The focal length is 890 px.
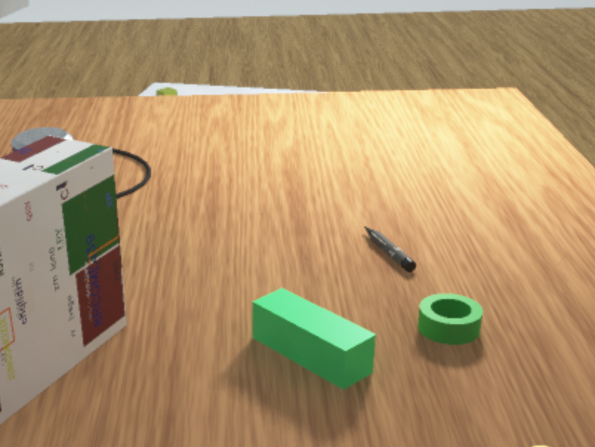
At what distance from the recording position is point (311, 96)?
131.9cm

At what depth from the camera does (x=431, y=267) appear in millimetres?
836

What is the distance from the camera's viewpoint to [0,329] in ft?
1.915

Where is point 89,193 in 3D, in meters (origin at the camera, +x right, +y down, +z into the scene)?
(-0.154, -0.023, 0.648)

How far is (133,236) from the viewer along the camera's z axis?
2.907 ft

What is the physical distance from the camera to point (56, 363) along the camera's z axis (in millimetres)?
649

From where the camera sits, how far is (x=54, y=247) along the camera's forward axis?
0.621 metres

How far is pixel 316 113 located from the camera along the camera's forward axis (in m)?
1.250

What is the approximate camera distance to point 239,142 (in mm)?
1140
